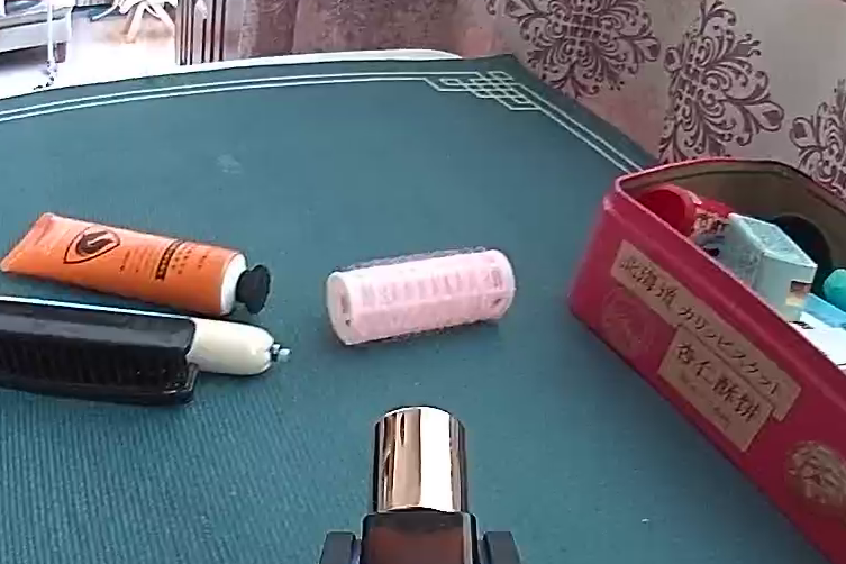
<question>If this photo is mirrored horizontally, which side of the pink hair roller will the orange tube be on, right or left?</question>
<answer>right</answer>
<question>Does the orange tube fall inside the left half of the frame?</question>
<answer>yes</answer>
